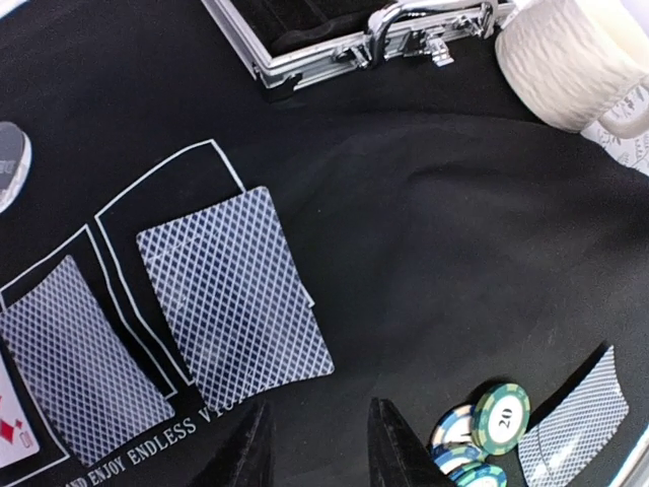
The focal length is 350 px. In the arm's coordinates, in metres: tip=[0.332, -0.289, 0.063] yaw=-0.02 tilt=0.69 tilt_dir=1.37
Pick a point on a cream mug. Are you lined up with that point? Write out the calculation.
Cream mug: at (573, 56)
Spot straight below the gripper: (305, 382)
Gap right in the picture ≈ 0.153 m
Gap up in the picture ≈ 0.169 m
Picture right, in the arm's axes = (cos(yaw), sin(yaw)) = (cos(-0.02), sin(-0.02)) = (1.000, -0.020)
Picture up, in the arm's axes = (-sin(yaw), cos(yaw)) = (0.020, 1.000)
Move = gap right × picture right + gap up × picture up = 0.153 × (1.000, -0.020) + 0.169 × (0.020, 1.000) = (0.156, 0.166) m
New position = tip + move = (0.332, -0.289) + (0.156, 0.166) = (0.488, -0.123) m
Distance to move = √(0.156² + 0.166²) = 0.228 m
Lined up (within 0.02 m)? 0.228 ≥ 0.02, so no
